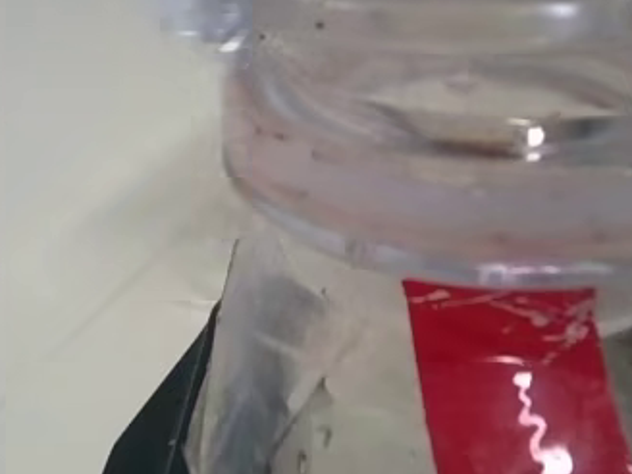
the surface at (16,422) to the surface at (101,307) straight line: 0.056m.
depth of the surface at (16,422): 0.239m.
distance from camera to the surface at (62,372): 0.257m.
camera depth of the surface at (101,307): 0.284m.
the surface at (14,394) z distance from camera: 0.250m.
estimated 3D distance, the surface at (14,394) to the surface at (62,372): 0.016m.
